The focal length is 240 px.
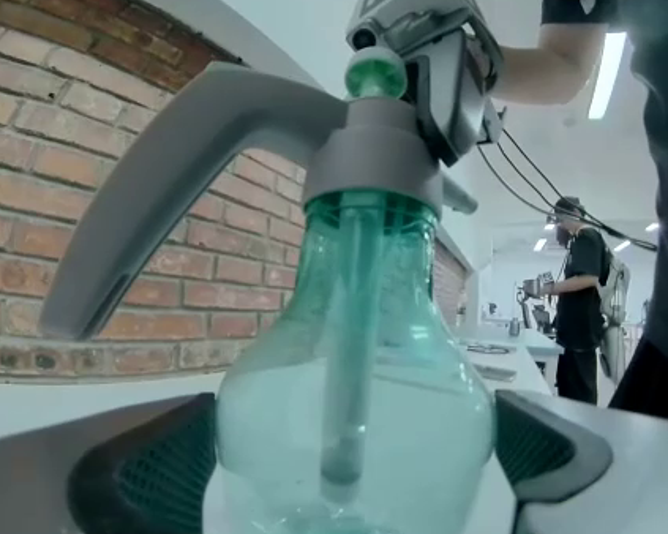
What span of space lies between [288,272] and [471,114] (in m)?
0.57

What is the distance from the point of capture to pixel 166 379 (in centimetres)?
36.7

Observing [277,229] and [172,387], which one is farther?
[277,229]

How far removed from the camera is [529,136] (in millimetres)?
2082

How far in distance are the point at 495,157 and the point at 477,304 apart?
1787 millimetres

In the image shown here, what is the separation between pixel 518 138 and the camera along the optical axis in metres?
2.15

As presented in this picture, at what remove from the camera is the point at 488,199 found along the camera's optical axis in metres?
2.74

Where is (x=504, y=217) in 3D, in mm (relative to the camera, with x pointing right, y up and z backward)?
(2364, 732, -2822)

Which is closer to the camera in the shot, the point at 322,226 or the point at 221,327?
the point at 322,226

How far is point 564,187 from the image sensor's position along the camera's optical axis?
7.239 feet

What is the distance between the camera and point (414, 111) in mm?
92

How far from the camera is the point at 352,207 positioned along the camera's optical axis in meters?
0.10

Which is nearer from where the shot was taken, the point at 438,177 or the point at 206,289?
the point at 438,177

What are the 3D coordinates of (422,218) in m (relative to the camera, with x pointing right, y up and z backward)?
(0.032, 0.018, -0.083)

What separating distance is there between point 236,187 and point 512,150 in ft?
10.21

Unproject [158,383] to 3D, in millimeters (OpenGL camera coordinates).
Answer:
(-312, -197, -347)

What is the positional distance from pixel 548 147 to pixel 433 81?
3.48 m

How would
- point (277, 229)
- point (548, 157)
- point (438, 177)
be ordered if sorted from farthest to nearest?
1. point (548, 157)
2. point (277, 229)
3. point (438, 177)

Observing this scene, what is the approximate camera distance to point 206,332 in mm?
443

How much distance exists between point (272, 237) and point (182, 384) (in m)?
0.37

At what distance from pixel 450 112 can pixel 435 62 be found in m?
0.04

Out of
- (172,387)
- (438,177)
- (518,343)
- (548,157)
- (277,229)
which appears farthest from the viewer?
(548,157)

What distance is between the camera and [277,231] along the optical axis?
0.60m
